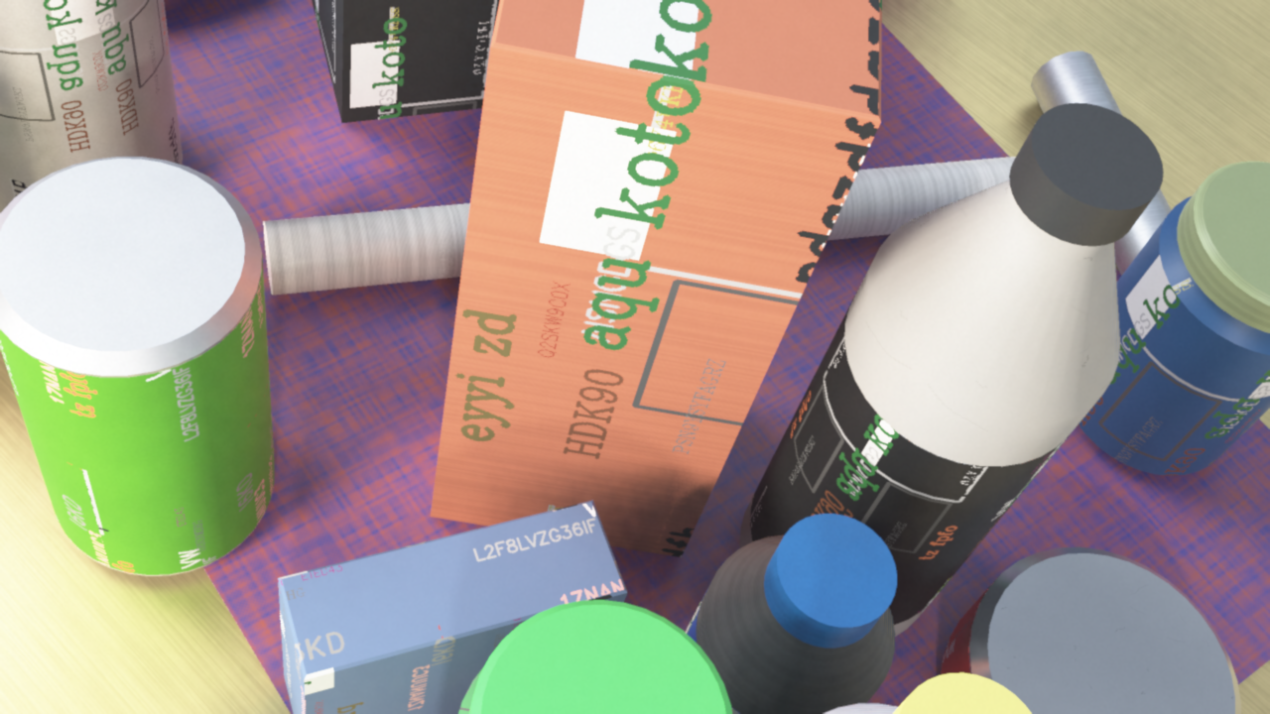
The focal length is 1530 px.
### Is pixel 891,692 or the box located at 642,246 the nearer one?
the box located at 642,246

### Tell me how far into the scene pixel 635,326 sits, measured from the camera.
approx. 38.3 cm

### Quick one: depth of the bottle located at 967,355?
approx. 35.8 cm

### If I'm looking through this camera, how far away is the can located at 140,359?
approx. 35.8 cm

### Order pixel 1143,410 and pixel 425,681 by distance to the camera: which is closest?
pixel 425,681

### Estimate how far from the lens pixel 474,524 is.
approx. 48.3 cm

